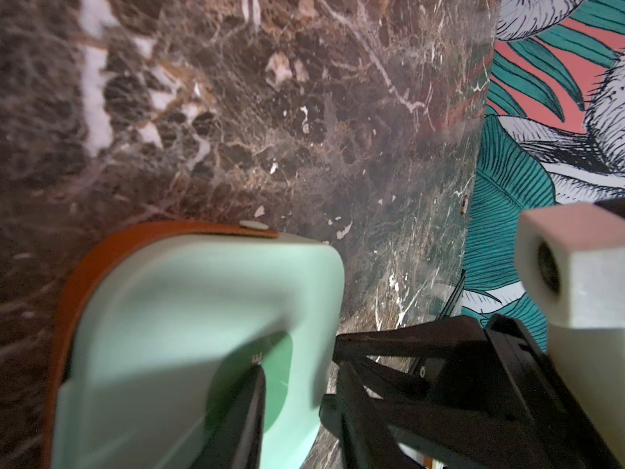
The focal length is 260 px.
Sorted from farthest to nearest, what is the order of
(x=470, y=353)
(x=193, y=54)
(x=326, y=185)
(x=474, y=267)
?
(x=474, y=267) → (x=326, y=185) → (x=470, y=353) → (x=193, y=54)

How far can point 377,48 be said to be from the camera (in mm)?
176

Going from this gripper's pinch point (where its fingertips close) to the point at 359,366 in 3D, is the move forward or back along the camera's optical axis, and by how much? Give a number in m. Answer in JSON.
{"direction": "forward", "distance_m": 0.045}

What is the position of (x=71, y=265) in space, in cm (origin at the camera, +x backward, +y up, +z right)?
(-6.7, -0.8, -6.5)

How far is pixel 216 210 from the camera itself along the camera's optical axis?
0.324 feet

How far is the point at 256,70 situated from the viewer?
10.3 centimetres

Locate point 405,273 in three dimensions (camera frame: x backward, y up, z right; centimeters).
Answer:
(-30.6, -4.1, 10.4)

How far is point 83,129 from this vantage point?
6.4 centimetres

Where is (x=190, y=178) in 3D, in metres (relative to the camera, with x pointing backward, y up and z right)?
(-0.089, 0.018, -0.043)

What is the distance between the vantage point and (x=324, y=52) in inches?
5.26

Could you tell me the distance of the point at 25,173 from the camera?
0.057 meters

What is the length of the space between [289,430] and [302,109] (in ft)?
0.434

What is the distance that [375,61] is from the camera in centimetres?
17.6

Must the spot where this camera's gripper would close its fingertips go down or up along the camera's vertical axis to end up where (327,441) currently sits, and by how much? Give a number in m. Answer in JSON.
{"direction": "down", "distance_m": 0.106}

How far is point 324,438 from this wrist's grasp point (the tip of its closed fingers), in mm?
153

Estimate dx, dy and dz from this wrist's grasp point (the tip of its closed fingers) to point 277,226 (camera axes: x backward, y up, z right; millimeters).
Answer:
(-31, 52, -12)

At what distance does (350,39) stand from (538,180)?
2.108 ft

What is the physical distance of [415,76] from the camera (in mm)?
234

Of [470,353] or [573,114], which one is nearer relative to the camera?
[470,353]

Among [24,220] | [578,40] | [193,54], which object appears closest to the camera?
[24,220]

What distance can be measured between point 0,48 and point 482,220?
786 millimetres

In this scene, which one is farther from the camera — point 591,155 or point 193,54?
point 591,155

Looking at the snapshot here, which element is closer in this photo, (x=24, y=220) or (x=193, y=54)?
(x=24, y=220)

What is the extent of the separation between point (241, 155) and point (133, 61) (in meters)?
0.043

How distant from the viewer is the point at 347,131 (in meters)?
0.163

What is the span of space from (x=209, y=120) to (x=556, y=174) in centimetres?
73.2
